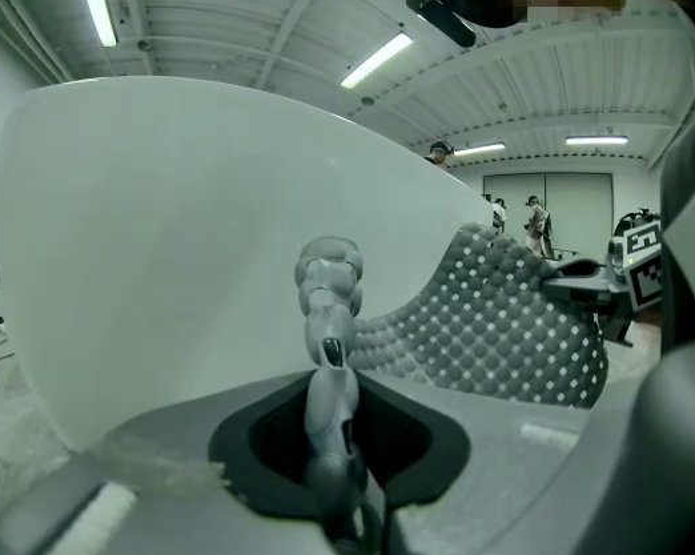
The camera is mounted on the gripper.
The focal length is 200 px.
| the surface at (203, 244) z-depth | 20.1 centimeters. |
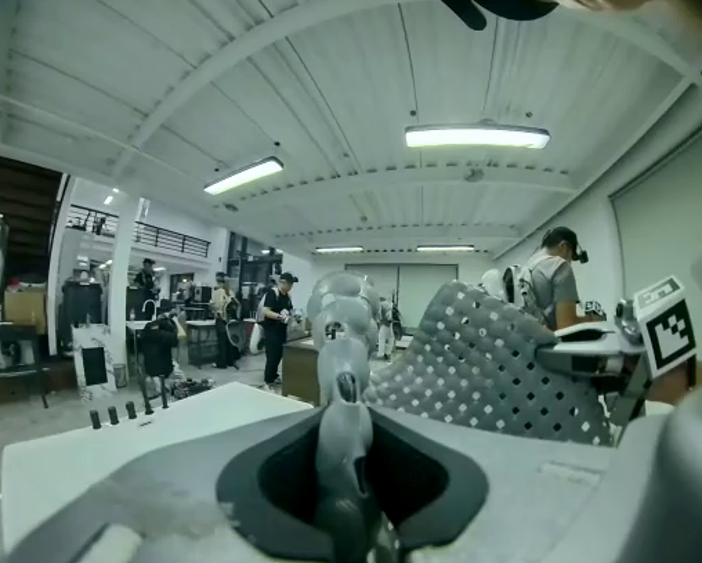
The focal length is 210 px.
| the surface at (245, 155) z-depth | 199.0 centimeters. |
